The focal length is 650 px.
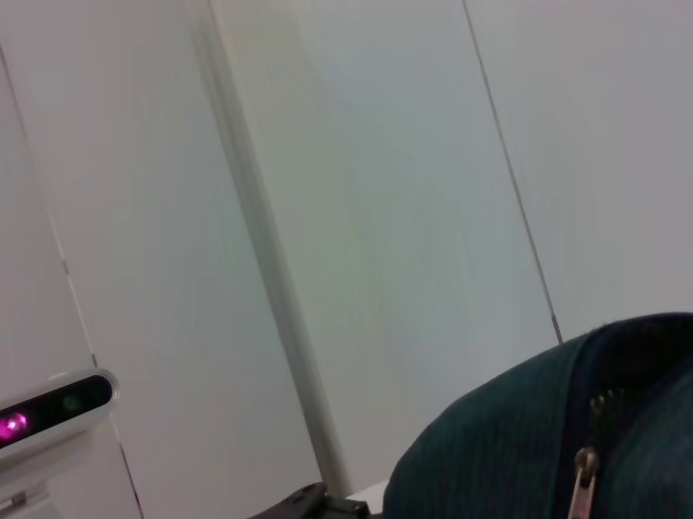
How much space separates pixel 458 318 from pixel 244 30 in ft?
2.052

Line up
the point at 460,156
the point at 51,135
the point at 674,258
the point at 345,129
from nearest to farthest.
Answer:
the point at 674,258 < the point at 460,156 < the point at 345,129 < the point at 51,135

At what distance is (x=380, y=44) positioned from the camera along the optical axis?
72.6 centimetres

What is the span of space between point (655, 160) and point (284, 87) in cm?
65.6

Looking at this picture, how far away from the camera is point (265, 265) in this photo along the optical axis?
4.217ft

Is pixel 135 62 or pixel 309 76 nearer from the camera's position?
pixel 309 76

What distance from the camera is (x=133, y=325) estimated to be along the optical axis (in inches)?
49.11

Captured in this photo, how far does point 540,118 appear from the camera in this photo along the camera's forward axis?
0.545 metres

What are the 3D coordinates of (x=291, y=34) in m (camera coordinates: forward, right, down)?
(0.922, -0.086, -0.319)

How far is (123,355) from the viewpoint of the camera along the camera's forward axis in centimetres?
124.3

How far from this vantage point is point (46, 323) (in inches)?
48.59

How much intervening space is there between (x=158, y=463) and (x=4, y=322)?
386 mm

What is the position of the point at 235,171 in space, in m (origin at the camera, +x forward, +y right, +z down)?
(1.292, -0.232, -0.179)

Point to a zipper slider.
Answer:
[585, 476]

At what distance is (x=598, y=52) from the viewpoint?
0.474m

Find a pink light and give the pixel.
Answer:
(12, 425)

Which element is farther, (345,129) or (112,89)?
(112,89)

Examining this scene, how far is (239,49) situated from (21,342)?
67.2 centimetres

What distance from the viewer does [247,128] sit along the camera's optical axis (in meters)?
1.201
